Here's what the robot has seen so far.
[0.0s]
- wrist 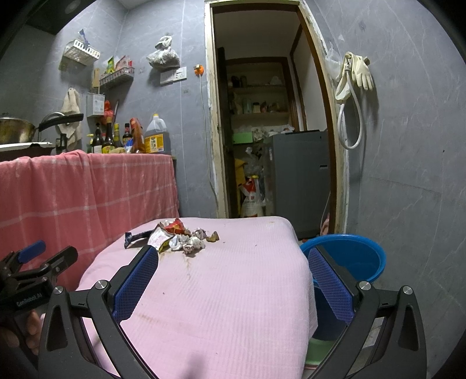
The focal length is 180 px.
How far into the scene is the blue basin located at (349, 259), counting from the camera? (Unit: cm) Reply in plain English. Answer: Depth: 46.5cm.
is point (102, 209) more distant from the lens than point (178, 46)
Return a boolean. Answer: false
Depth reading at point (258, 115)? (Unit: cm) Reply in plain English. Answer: That's 208.9cm.
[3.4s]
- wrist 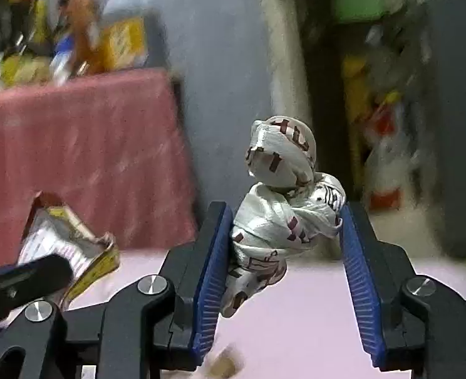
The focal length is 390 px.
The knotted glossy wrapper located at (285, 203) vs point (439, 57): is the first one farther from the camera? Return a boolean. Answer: false
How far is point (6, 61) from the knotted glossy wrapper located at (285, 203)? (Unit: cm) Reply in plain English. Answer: Just about 85.1cm.
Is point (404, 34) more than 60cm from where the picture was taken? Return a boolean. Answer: true
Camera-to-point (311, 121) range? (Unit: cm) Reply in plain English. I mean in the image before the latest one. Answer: 167.3cm, roughly.
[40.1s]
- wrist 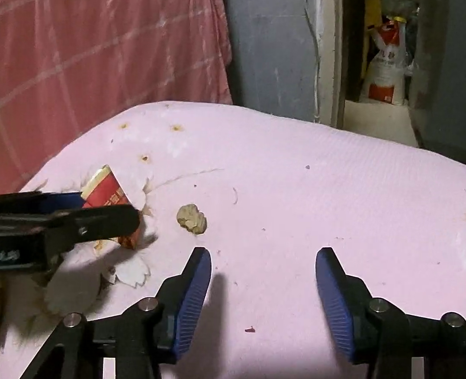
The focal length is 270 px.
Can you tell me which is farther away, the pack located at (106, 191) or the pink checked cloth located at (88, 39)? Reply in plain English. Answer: the pink checked cloth
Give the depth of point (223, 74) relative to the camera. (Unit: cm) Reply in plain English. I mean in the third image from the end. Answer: Looks like 164.8cm.
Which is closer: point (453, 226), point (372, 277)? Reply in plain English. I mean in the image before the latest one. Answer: Point (372, 277), it seems.
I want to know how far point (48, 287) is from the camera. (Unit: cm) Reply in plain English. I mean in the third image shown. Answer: That's 13.5cm.
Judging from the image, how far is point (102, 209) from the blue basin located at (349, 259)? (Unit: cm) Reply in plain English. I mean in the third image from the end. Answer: The distance is about 76.4cm.
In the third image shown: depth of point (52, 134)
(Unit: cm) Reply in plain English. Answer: Somewhere near 29.3cm.
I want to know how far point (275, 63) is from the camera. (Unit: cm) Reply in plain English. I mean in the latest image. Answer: Its depth is about 60.1cm.
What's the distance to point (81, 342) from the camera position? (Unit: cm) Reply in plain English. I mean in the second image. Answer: 7.5cm or so.
